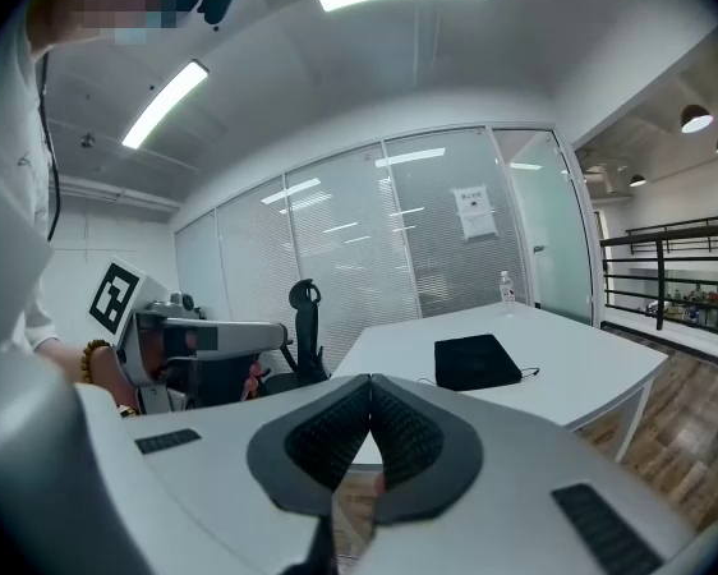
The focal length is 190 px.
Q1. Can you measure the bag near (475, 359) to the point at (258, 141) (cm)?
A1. Approx. 290 centimetres

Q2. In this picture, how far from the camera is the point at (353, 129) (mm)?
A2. Approx. 1631 millimetres

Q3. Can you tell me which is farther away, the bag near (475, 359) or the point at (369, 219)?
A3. The point at (369, 219)

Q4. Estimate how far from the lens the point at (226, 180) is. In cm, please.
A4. Approx. 201 centimetres

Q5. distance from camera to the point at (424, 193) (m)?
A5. Approx. 1.54 metres

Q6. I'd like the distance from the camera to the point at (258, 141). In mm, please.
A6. Approx. 1872 millimetres

